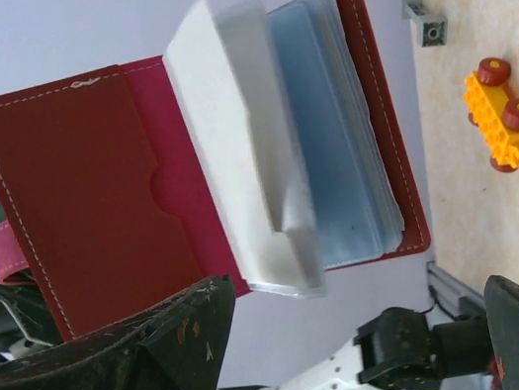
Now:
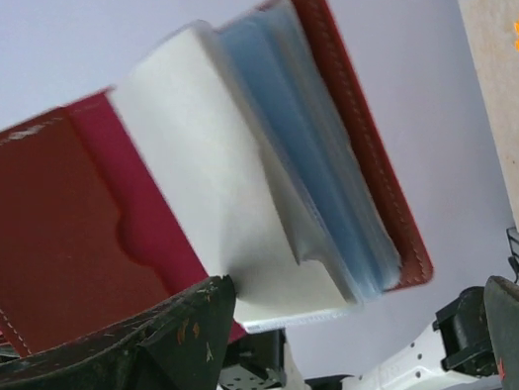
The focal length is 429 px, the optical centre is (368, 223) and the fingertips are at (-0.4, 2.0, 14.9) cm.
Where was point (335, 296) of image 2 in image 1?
[299, 275]
